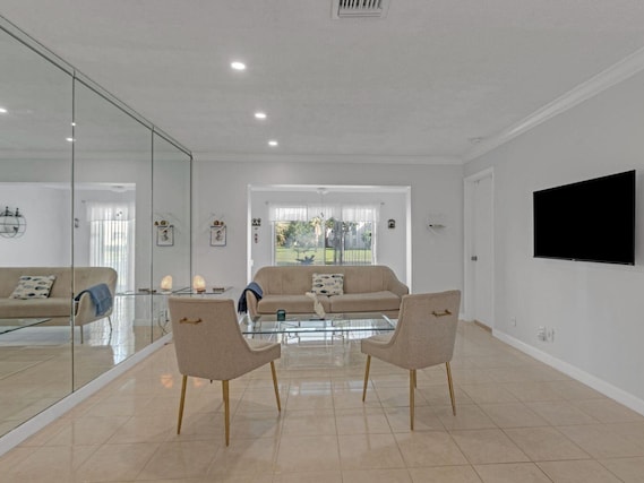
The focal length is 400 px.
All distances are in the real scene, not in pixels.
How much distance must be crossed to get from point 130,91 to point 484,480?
3.80 metres

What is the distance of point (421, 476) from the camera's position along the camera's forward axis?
2040 millimetres

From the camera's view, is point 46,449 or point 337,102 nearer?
point 46,449

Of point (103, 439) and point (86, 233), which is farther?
point (86, 233)

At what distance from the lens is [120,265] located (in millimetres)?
3693

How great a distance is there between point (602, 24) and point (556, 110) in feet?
4.72

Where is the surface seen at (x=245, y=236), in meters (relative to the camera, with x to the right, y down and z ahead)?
(-1.12, -0.07, 5.84)

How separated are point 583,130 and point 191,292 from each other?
4786mm

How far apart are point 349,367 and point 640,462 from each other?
230 centimetres

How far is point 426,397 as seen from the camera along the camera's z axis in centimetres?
306

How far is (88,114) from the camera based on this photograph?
10.7 ft

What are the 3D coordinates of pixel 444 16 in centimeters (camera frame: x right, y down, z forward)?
(70, -128, 223)

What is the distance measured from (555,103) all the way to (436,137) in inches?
57.3

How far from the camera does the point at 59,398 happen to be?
2869mm

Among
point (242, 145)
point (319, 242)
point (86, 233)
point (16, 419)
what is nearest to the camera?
point (16, 419)

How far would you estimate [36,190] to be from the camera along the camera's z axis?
9.03 ft

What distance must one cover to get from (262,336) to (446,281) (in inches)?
118

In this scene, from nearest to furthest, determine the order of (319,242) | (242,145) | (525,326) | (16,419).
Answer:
(16,419) → (525,326) → (242,145) → (319,242)

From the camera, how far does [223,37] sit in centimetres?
252

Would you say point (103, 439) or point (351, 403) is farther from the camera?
point (351, 403)

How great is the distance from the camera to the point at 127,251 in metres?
3.89

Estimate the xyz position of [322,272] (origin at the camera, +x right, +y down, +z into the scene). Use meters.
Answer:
(0.01, 0.44, 5.73)

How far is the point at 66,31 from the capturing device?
8.14 feet
